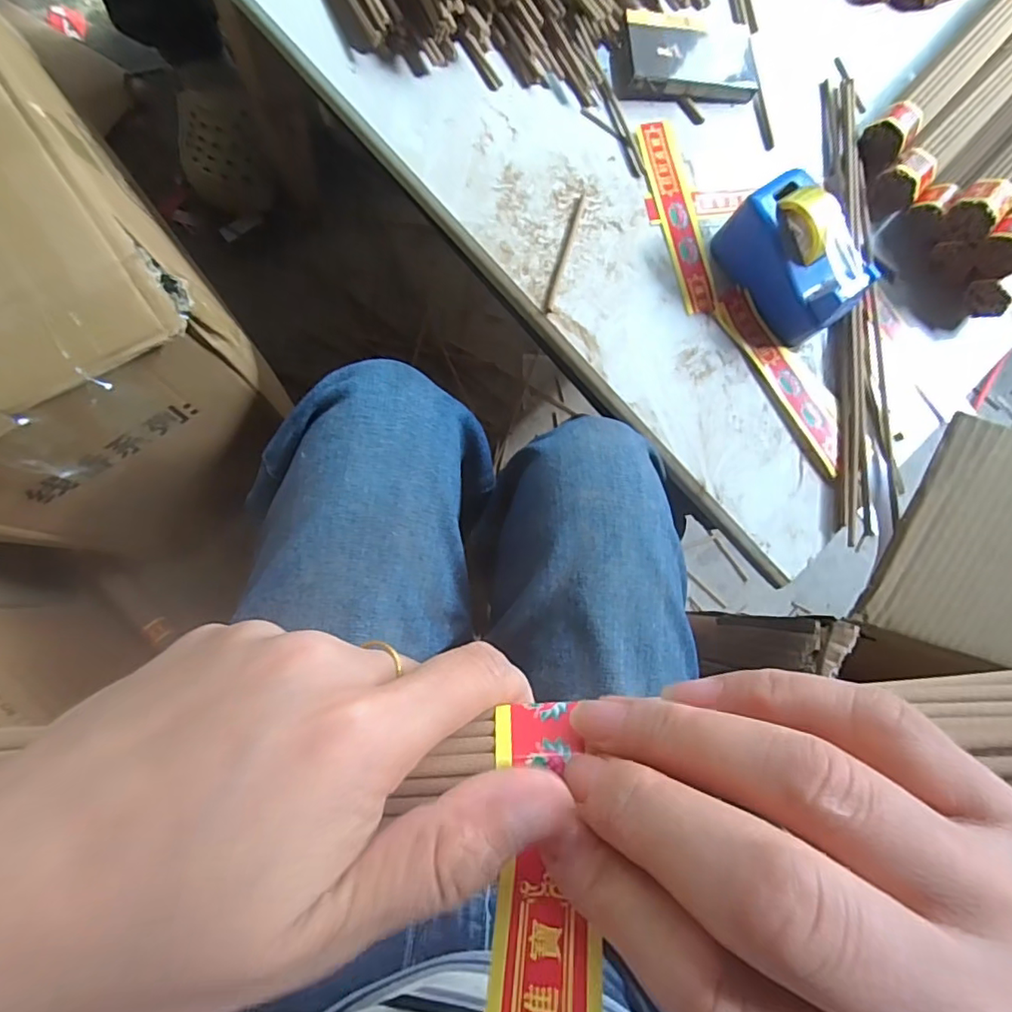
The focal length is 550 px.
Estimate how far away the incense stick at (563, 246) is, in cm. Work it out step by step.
Edge pixels: (583, 192), (544, 314)
Real span ≈ 9.1 cm
Span in the image = sqrt((583 - 544)^2 + (314 - 192)^2) = 128 px
Depth = focal length * real span / span in the image = 550 * 9.1 / 128 = 39.1 cm
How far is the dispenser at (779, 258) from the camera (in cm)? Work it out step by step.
Edge pixels: (747, 197), (842, 318)
Real span ≈ 10.6 cm
Span in the image = sqrt((842 - 747)^2 + (318 - 197)^2) = 154 px
Depth = focal length * real span / span in the image = 550 * 10.6 / 154 = 37.9 cm
